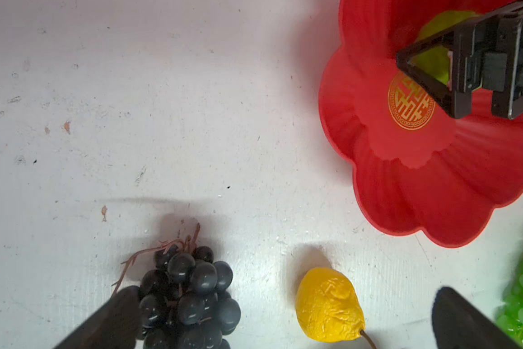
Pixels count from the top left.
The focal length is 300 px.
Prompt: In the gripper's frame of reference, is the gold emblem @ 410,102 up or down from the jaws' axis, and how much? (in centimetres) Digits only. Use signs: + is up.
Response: -2.4

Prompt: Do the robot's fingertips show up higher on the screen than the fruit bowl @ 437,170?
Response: no

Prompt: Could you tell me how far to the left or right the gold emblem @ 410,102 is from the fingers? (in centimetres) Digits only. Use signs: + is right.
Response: 13.3

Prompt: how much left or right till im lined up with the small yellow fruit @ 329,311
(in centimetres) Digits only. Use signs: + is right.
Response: 3.7

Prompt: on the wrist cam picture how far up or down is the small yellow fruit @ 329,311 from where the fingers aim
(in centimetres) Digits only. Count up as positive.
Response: -13.7

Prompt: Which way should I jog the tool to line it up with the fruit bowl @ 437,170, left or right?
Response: right

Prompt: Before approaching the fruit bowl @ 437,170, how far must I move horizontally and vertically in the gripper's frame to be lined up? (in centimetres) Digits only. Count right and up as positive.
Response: 16.4, -8.6

